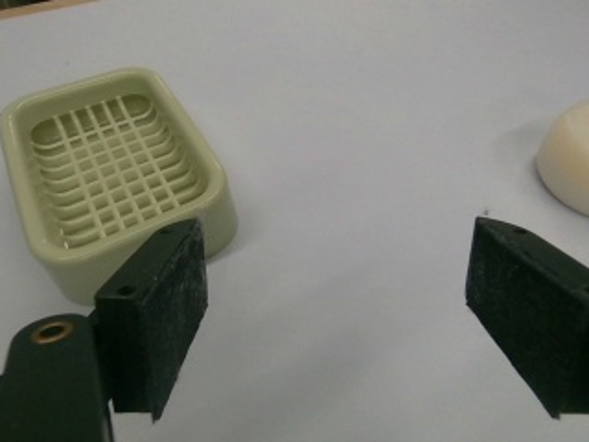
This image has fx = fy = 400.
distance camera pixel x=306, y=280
around 18.4 cm
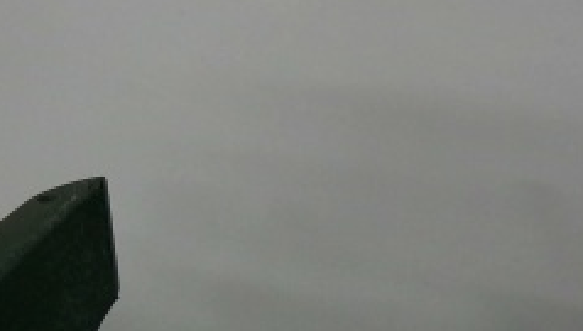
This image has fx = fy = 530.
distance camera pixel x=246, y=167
around 14.2 cm
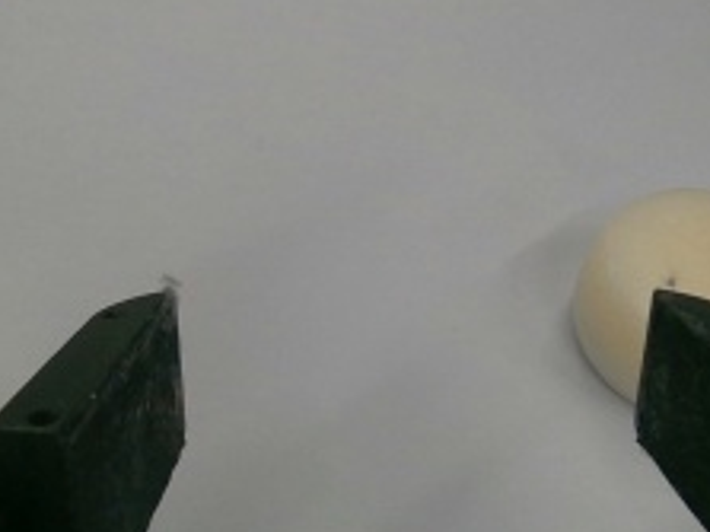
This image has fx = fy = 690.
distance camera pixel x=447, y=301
around 22.3 cm
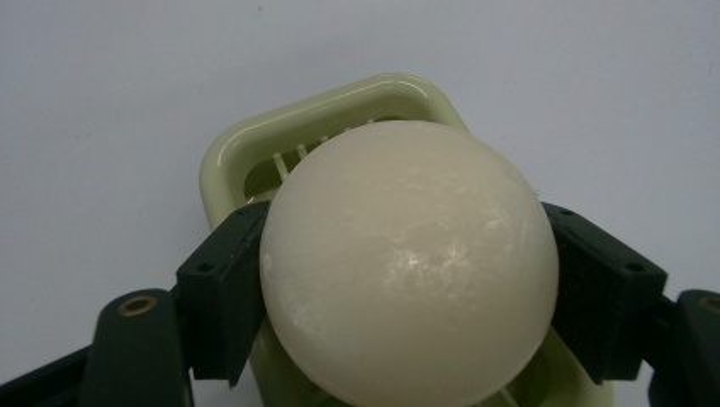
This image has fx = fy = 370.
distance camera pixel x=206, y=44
around 16.8 cm
